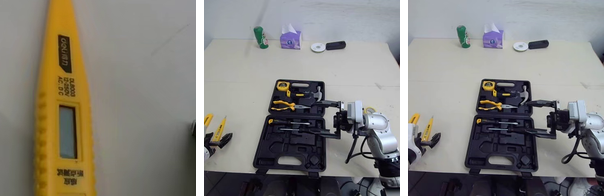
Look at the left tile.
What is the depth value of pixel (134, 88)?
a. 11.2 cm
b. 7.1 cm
a.
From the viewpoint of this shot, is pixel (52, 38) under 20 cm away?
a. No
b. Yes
b.
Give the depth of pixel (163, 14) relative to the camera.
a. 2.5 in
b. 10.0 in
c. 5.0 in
c.
